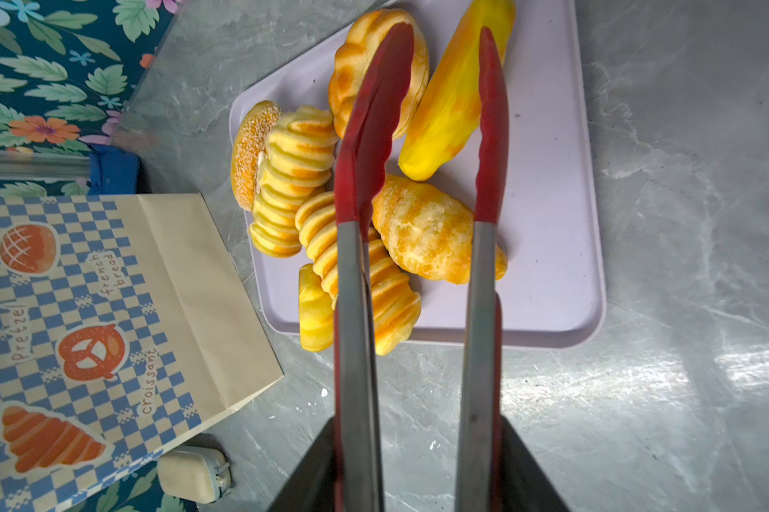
Q1. If someone who confuses left with right were asked to point at the object on the right here, which would they point at, the croissant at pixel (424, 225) or the sugar-crusted oval bun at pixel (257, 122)? Answer in JSON.
A1. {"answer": "the sugar-crusted oval bun"}

Q2. If the image is turned a quarter turn counterclockwise, does the sugar-crusted oval bun end up higher or lower than the croissant? Answer in JSON.
A2. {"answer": "lower"}

Q3. In a coordinate system for this image where y increases upward, would the croissant get a higher y value than the sugar-crusted oval bun? Answer in JSON.
A3. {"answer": "no"}

